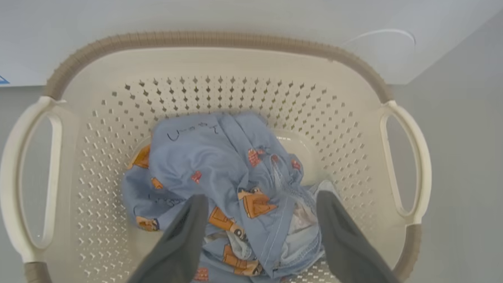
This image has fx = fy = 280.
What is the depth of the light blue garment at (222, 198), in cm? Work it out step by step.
Physical size ≈ 19.6 cm
Endpoints: (156, 126), (292, 274)
Size in the image = √((292 - 156)² + (274 - 126)²) = 201 px
Distance = focal length · physical size / size in the image = 280 · 19.6 / 201 = 27.3 cm
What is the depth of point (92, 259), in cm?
20.8
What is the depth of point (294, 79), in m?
0.28
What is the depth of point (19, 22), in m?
0.20
